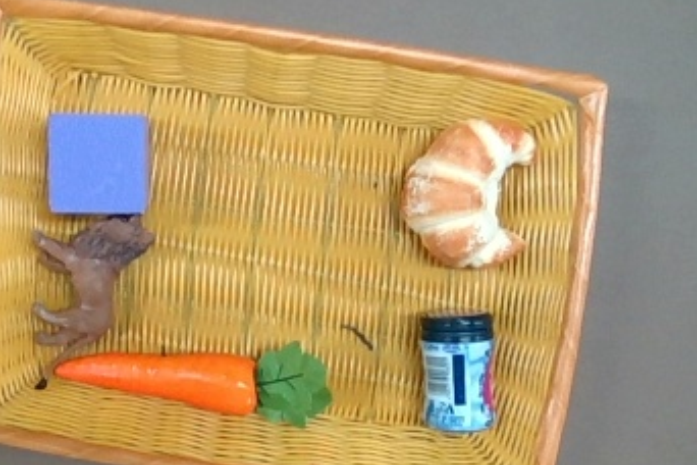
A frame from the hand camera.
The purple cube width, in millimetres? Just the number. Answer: 60
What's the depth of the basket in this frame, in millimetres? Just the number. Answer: 542
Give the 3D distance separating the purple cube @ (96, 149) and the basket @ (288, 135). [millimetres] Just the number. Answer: 137
